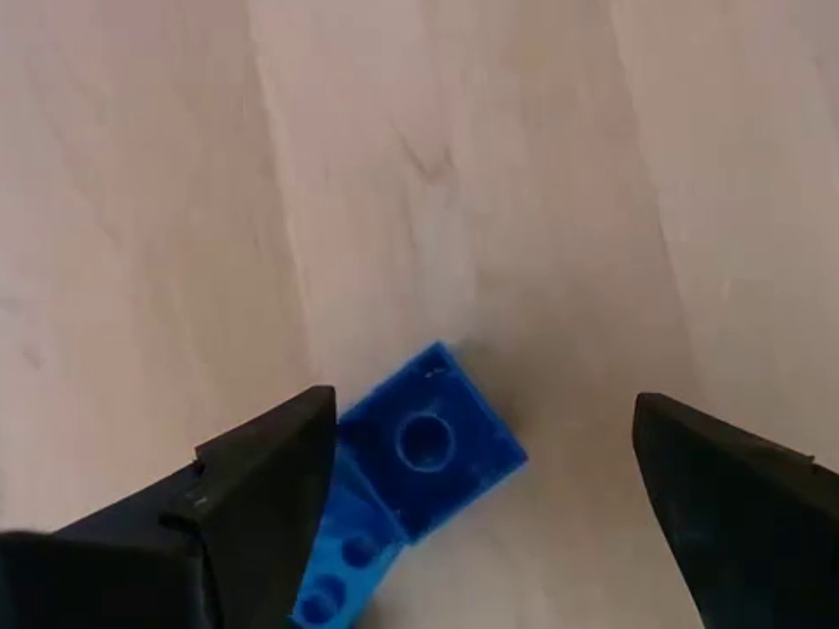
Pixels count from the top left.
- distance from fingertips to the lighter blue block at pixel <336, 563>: 4.9cm.
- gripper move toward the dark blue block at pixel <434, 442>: 1.2cm to the left, then 1.2cm down, then 1.0cm forward.
